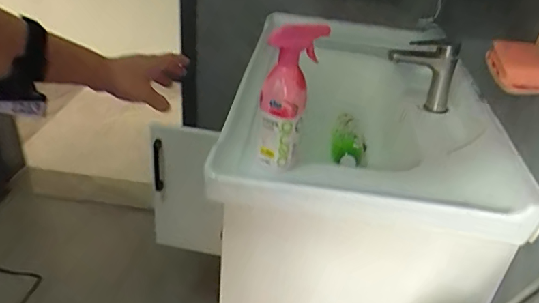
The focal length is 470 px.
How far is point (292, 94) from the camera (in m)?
0.671
